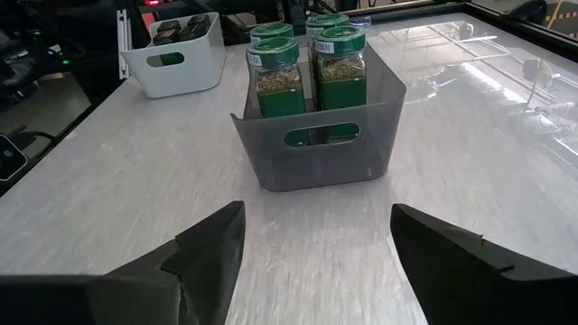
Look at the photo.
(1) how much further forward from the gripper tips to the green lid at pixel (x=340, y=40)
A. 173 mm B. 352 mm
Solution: A. 173 mm
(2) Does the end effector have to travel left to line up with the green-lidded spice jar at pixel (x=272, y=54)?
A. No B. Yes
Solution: B. Yes
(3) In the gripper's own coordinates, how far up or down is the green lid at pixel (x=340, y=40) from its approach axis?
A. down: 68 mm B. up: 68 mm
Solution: B. up: 68 mm
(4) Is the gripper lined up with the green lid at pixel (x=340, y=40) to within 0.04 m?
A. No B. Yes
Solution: A. No
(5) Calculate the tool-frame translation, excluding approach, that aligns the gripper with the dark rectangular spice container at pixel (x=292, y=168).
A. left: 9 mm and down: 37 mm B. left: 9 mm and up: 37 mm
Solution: A. left: 9 mm and down: 37 mm
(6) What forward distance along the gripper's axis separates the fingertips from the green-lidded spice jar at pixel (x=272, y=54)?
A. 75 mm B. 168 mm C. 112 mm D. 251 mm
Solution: B. 168 mm
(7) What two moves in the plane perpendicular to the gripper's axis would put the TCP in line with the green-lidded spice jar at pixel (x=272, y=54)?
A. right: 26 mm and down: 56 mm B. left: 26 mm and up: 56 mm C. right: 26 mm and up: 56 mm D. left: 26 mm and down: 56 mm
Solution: B. left: 26 mm and up: 56 mm
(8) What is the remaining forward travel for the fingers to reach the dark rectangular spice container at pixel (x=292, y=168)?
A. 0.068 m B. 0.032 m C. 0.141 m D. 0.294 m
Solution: C. 0.141 m
